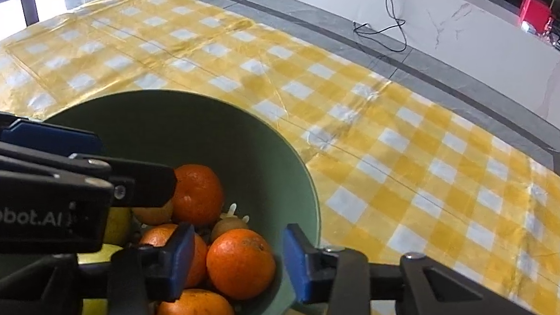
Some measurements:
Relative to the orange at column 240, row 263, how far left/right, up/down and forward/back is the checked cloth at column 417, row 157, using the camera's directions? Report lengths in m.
0.184 m right, 0.055 m up, 0.146 m forward

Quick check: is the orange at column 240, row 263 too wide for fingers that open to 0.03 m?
Yes

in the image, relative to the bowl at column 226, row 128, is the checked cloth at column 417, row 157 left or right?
Right

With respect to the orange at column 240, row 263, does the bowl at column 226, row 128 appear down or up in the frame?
Up

